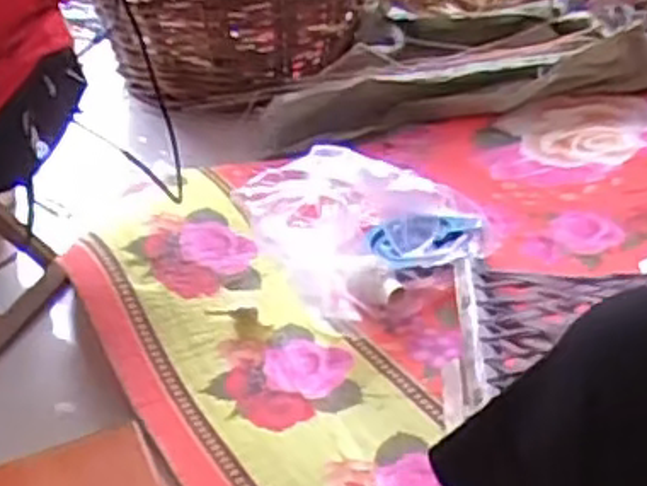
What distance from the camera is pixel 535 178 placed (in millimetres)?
1471

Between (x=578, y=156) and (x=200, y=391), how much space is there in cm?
77.4

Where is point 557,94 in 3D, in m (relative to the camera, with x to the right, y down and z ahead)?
(0.409, -0.259, 1.653)

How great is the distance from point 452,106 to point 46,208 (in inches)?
26.63

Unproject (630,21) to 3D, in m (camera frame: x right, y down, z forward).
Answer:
(0.622, -0.447, 1.904)

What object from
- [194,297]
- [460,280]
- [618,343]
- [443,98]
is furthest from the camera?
[443,98]

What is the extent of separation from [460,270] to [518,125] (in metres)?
0.680

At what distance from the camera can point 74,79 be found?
108.3cm

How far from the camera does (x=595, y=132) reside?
158.6 cm

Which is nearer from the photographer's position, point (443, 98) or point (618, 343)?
point (618, 343)

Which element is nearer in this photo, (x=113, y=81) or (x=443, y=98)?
(x=443, y=98)

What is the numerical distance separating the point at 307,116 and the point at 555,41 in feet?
1.664

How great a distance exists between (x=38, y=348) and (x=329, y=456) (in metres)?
0.441

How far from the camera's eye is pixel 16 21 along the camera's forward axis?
104.1 centimetres

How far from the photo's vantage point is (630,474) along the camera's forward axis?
45.0 centimetres

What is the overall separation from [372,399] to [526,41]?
95.9 centimetres

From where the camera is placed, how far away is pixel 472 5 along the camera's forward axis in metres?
1.889

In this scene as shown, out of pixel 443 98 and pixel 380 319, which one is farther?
pixel 443 98

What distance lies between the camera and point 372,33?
5.946ft

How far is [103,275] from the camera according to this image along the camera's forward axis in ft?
3.881

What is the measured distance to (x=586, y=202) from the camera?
1409 mm

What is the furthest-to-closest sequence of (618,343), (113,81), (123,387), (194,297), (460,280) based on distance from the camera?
1. (113,81)
2. (194,297)
3. (123,387)
4. (460,280)
5. (618,343)

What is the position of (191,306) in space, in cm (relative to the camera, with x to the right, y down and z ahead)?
(-16.1, 7.7, 118.2)
